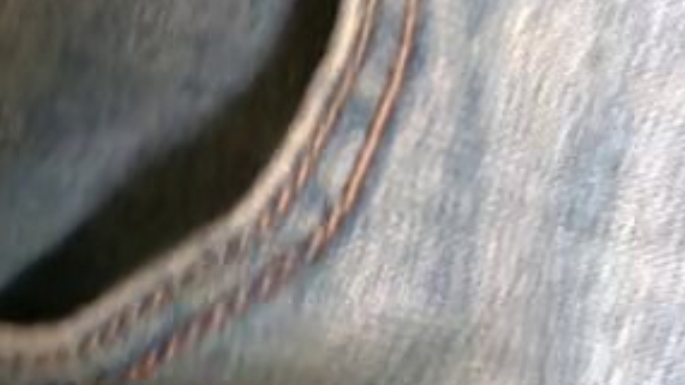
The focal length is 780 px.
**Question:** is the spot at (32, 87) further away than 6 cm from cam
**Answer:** Yes.

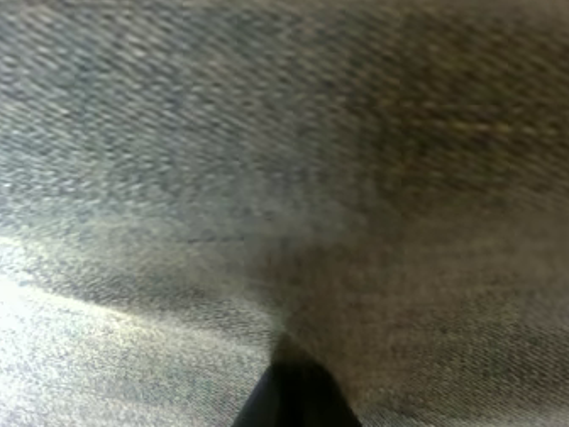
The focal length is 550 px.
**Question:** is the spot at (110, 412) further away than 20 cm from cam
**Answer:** No.

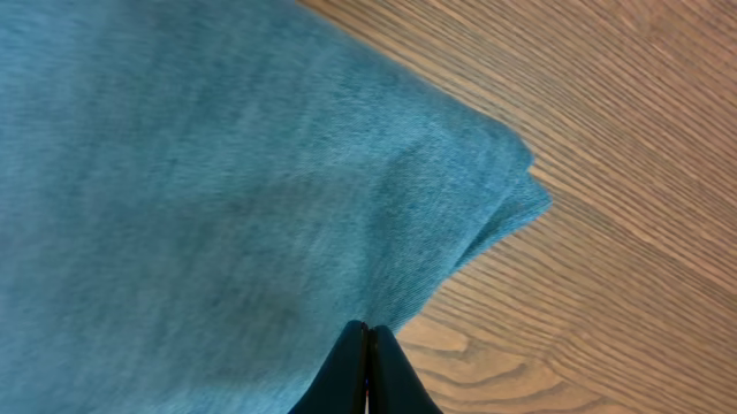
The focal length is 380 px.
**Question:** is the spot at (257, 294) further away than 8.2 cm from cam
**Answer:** Yes.

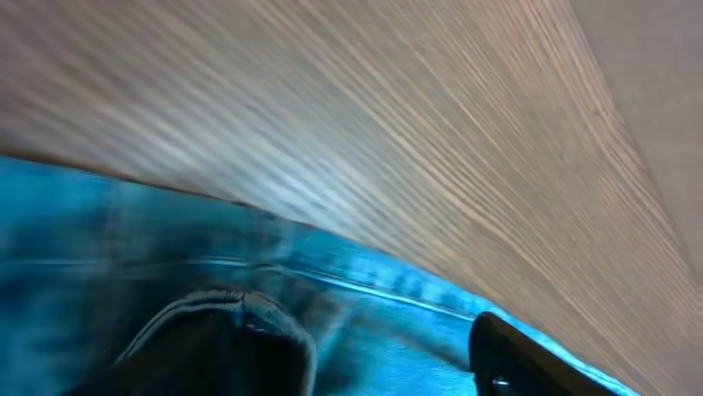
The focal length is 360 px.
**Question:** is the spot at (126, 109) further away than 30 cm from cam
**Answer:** No.

